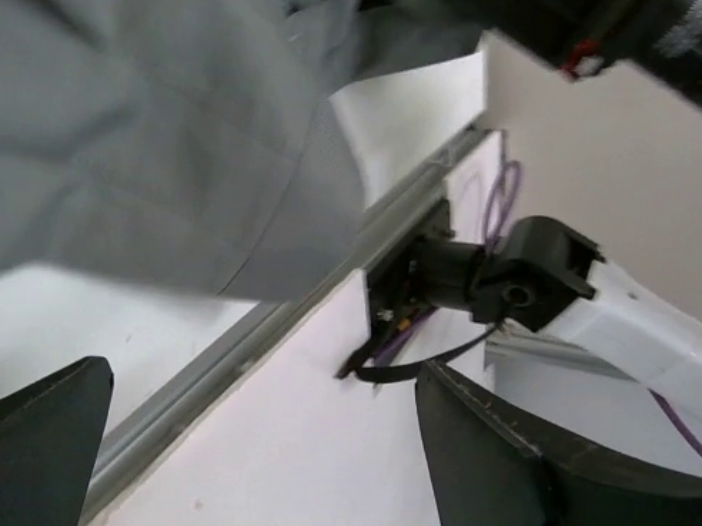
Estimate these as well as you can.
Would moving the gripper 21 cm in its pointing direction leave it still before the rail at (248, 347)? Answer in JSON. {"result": false}
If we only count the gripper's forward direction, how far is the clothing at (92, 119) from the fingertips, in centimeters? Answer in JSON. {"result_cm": 9.9}
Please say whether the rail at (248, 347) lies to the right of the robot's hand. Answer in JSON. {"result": false}
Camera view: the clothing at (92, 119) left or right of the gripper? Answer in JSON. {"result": "left"}
